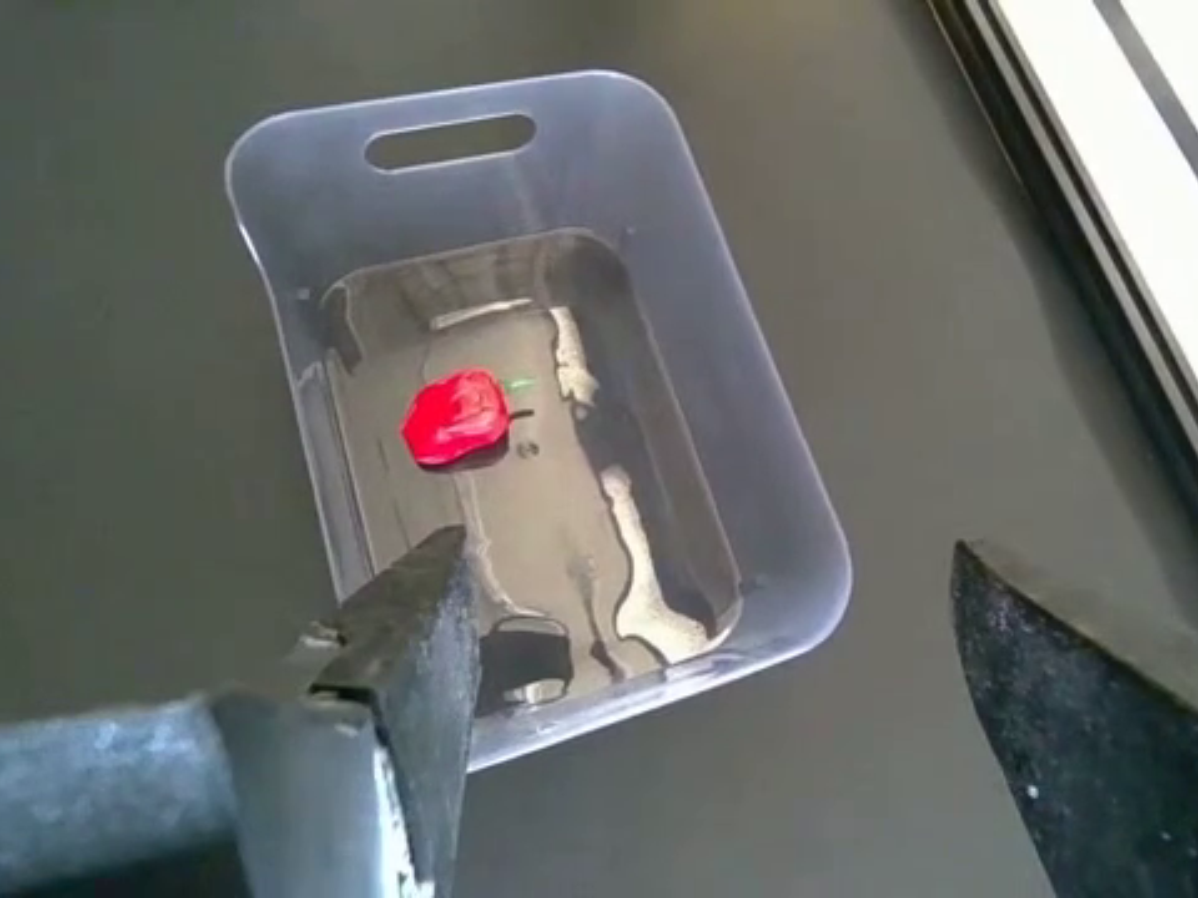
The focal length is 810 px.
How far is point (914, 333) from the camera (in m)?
0.357
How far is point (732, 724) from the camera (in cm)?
28.9
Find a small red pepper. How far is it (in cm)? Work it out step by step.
Pixel: (455, 425)
Edge pixels: (406, 439), (501, 395)
Span in the image = √((501 − 406)² + (439 − 395)²) = 105 px
Actual span ≈ 3.8 cm
Distance = focal length × actual span / span in the image = 810 × 3.8 / 105 = 29.3 cm
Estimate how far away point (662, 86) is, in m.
0.377
